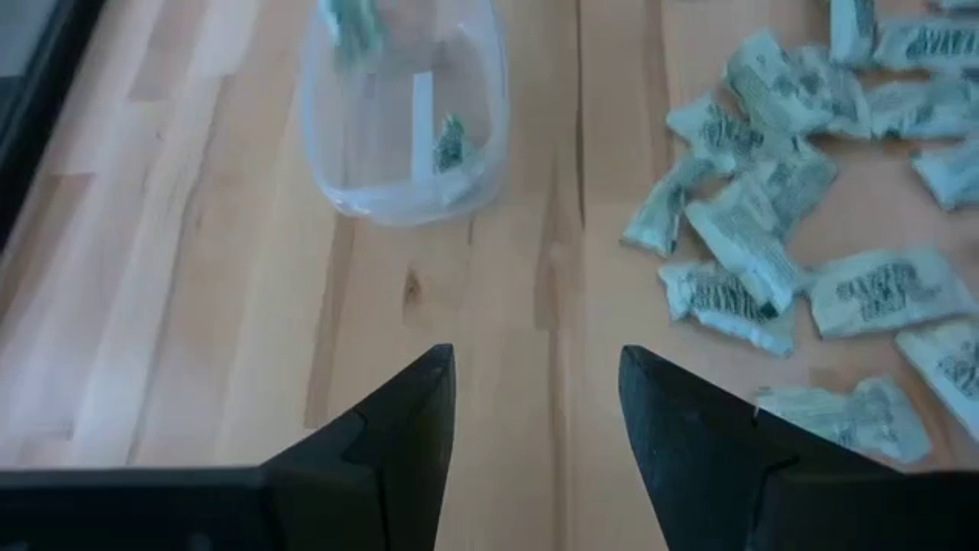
Operator: In the direction the gripper is pointing, how far off is the green-and-white Stevia packet seen at <939, 349>?
Robot: roughly 0.064 meters
Operator: Lateral offset, tool tip to the green-and-white Stevia packet seen at <939, 349>?
Robot: 0.152 meters to the right
